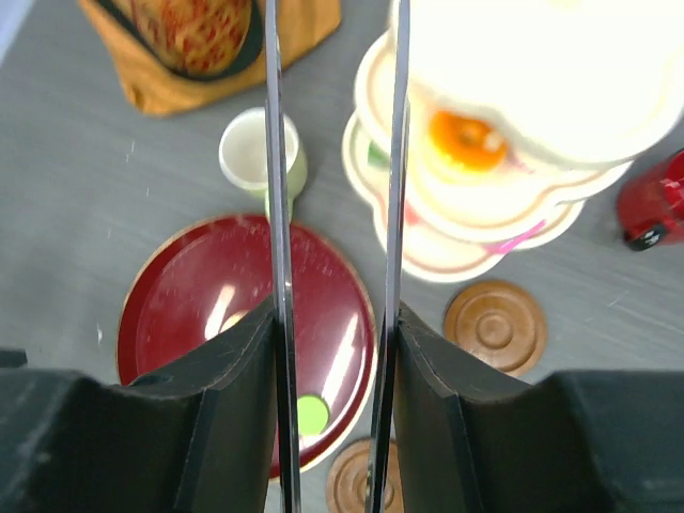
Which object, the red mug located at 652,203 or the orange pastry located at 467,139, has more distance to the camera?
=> red mug
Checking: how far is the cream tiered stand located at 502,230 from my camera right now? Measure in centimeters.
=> 33.9
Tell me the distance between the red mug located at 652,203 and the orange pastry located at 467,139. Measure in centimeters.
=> 21.8
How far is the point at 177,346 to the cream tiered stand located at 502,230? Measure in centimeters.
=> 38.4
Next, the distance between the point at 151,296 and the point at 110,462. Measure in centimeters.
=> 51.1
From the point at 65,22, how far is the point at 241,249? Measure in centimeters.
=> 42.3
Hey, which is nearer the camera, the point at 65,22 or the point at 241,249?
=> point at 241,249
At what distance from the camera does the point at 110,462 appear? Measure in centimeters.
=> 4.1
